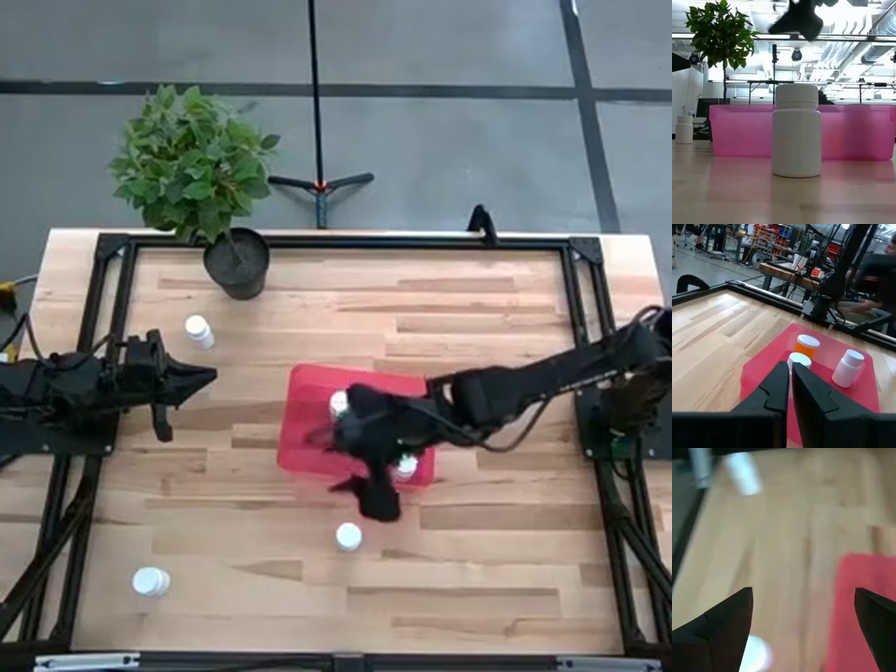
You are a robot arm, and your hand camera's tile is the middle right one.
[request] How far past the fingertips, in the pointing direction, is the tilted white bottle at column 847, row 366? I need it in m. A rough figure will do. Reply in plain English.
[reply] Depth-wise, along the approach, the tilted white bottle at column 847, row 366 lies in front of the fingers by 0.25 m.
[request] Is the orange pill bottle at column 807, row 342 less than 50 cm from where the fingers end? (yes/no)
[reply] Yes.
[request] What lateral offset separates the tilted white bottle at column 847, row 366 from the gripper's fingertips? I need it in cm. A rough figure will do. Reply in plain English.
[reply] Compared with the fingertips, the tilted white bottle at column 847, row 366 sits off to the side by 13 cm to the right.
